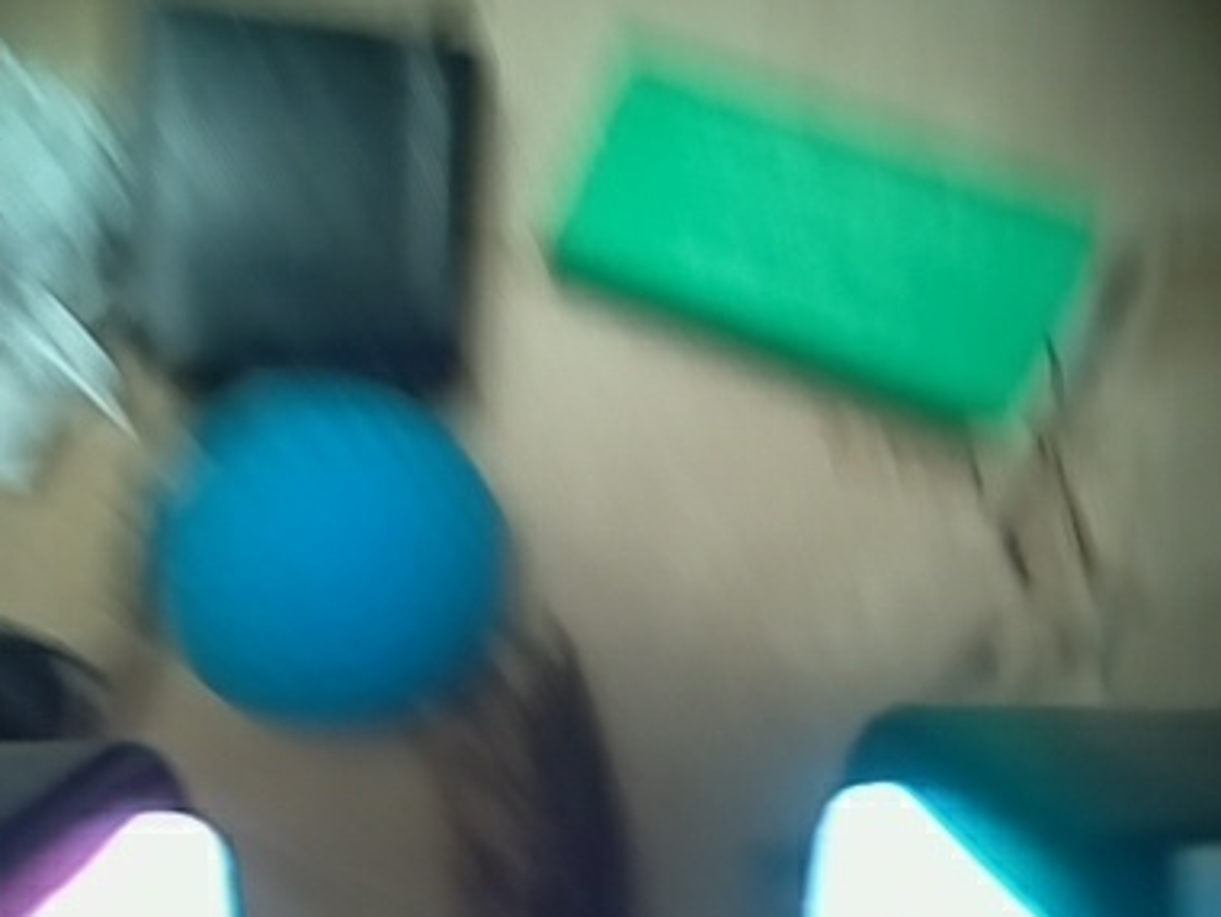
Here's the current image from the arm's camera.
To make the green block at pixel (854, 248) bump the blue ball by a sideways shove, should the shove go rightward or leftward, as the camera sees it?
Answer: leftward
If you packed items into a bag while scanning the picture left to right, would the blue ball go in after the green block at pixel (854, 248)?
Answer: no
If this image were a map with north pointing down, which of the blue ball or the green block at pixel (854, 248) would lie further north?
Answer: the blue ball
